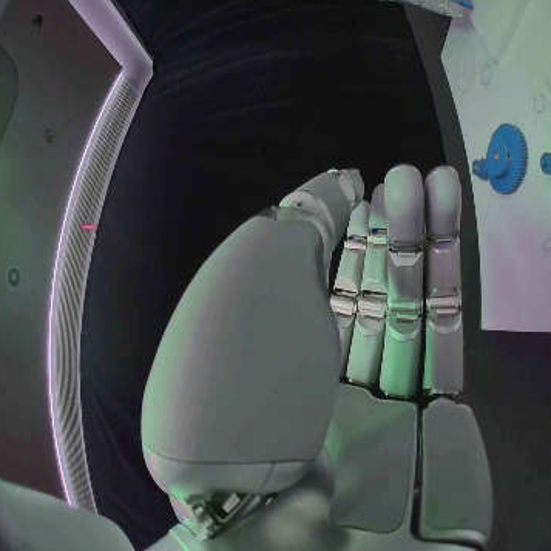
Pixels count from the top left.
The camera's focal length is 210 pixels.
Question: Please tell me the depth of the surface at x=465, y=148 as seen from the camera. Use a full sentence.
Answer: The surface at x=465, y=148 sits 19.7 cm from the camera.

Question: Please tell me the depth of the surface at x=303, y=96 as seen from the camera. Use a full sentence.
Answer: The surface at x=303, y=96 sits 70.2 cm from the camera.

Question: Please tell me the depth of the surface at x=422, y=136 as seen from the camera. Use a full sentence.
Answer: The surface at x=422, y=136 sits 55.5 cm from the camera.

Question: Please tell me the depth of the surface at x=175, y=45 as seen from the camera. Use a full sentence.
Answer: The surface at x=175, y=45 sits 107.5 cm from the camera.

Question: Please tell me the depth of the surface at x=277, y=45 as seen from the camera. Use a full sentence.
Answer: The surface at x=277, y=45 sits 76.5 cm from the camera.

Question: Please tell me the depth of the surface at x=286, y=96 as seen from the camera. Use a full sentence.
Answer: The surface at x=286, y=96 sits 72.6 cm from the camera.

